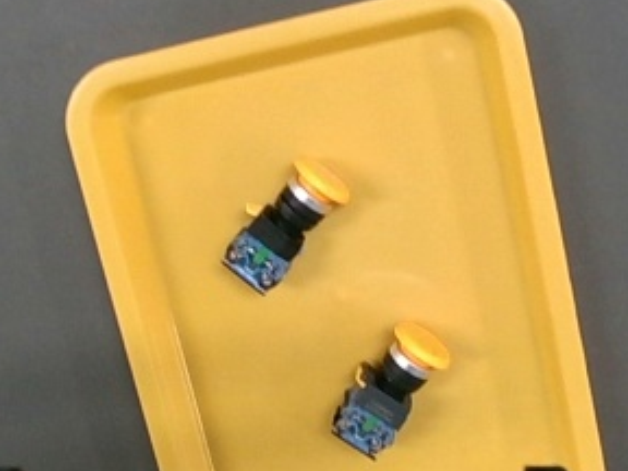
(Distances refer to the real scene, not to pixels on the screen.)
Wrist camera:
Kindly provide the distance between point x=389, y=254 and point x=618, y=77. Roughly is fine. Somewhere around 17 centimeters.
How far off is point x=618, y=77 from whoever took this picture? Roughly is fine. I'd say 49 centimeters.
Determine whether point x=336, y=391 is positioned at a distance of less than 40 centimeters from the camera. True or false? False.
